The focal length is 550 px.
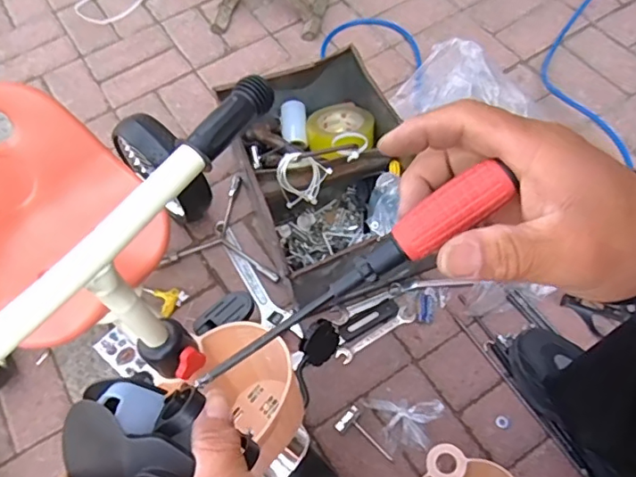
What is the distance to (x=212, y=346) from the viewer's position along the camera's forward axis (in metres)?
0.502

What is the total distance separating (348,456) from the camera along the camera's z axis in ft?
2.631

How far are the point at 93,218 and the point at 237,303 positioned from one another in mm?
231

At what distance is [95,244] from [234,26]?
99.5cm

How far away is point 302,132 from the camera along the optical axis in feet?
3.318

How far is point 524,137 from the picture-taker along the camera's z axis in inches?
10.19

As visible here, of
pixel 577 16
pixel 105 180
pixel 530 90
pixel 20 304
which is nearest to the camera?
pixel 20 304

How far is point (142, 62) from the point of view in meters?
1.188

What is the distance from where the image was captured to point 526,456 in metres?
0.789

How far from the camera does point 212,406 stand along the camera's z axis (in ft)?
1.009

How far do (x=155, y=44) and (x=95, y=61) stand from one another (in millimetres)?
134

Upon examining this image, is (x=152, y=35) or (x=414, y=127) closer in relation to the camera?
(x=414, y=127)

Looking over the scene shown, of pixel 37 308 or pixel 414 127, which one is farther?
pixel 37 308

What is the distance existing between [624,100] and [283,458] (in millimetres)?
1000

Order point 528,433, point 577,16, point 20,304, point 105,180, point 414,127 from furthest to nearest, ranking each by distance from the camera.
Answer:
point 577,16 > point 528,433 > point 105,180 > point 20,304 > point 414,127

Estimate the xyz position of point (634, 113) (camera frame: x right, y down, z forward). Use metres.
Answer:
(0.630, -0.248, 1.101)

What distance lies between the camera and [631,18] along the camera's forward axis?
1.213m

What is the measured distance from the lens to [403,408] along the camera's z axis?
0.806m

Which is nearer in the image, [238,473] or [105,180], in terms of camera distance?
[238,473]

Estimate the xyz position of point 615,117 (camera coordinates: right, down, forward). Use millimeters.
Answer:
(591, -241, 1102)

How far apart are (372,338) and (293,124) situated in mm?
422

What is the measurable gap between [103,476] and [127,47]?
111.3 cm

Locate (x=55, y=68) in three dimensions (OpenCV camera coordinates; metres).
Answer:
(-0.569, -0.369, 1.183)
